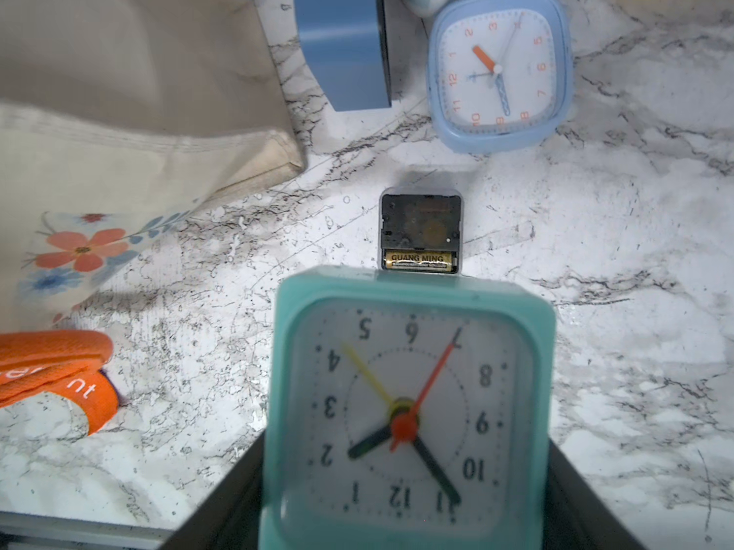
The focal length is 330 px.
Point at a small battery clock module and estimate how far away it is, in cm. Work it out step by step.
Position in the image: (421, 232)
Endpoints: (379, 229), (461, 234)
Apparent span = sqrt((461 - 379)**2 + (234 - 229)**2) = 82 px
Real span ~ 5.9 cm
Depth = focal length * real span / apparent span = 330 * 5.9 / 82 = 23.7 cm
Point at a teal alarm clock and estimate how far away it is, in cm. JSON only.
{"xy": [408, 393], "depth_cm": 7.4}
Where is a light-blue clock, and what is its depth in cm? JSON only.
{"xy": [497, 72], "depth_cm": 22.4}
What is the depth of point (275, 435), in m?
0.072
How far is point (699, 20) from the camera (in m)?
0.237
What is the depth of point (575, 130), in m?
0.248
